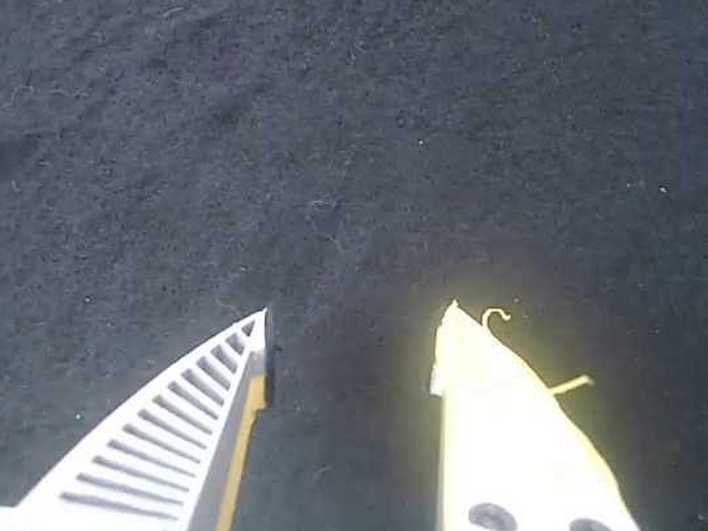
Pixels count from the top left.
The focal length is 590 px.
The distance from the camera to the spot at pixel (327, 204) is 17.3 centimeters.
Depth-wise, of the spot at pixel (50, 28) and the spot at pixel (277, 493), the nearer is the spot at pixel (277, 493).
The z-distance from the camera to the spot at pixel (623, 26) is 19.5 centimeters.
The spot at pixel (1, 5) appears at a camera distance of 18.2 centimeters.
